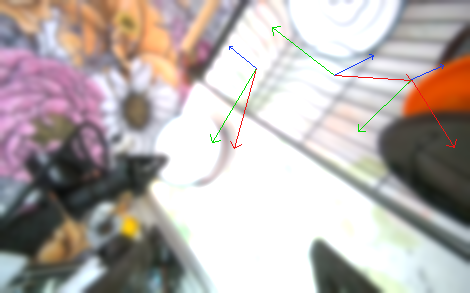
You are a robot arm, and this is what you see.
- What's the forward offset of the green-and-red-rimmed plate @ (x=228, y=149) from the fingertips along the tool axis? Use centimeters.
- 30.9 cm
